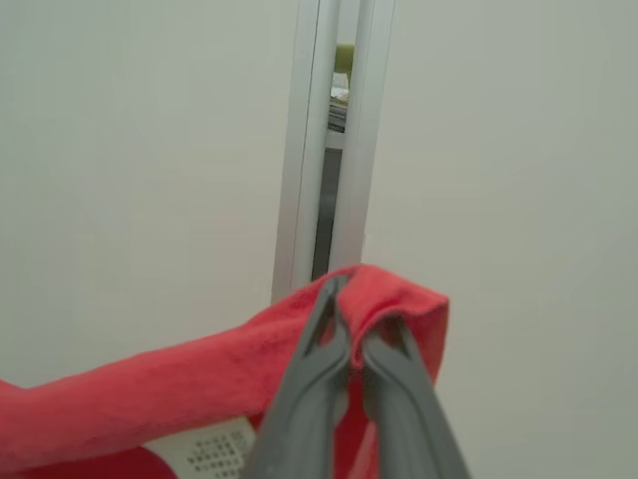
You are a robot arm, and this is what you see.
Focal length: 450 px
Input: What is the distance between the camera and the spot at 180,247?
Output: 48.8 cm
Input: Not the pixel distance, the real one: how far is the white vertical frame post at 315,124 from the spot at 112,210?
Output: 24.1 cm
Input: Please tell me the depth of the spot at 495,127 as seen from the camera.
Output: 40.1 cm
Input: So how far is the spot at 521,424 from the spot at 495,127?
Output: 29.2 cm
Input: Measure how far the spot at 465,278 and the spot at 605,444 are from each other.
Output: 22.1 cm
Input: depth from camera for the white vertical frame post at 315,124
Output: 44.4 cm
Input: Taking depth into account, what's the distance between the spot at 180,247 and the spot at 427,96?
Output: 29.1 cm
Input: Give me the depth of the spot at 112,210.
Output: 50.7 cm
